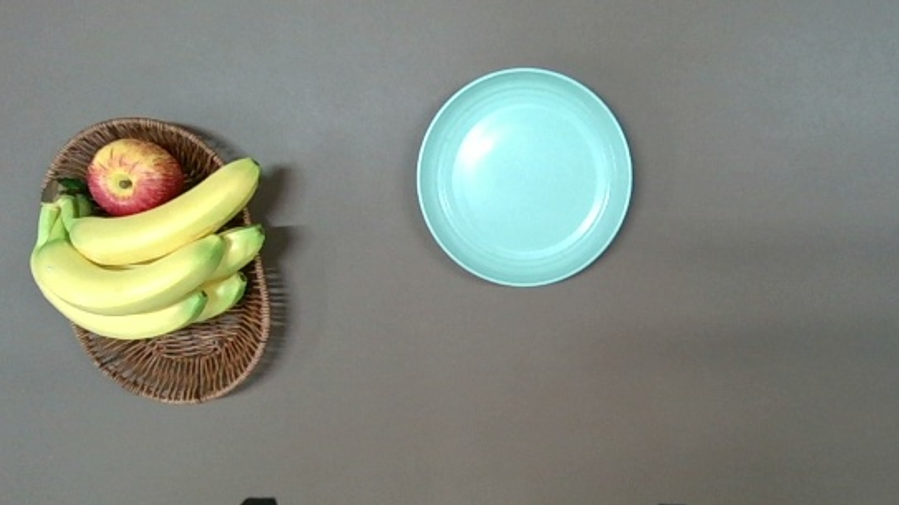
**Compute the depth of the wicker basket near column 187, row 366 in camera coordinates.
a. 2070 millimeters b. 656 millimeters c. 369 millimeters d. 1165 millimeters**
b

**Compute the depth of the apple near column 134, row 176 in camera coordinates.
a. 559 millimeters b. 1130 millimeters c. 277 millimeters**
a

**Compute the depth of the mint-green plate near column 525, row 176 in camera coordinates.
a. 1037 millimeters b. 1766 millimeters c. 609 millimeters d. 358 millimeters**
c

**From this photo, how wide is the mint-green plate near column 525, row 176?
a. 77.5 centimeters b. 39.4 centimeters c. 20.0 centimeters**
c

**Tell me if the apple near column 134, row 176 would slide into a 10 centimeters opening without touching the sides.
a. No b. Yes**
b

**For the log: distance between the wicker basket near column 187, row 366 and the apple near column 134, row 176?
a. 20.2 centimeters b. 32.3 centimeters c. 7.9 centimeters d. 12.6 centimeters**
a

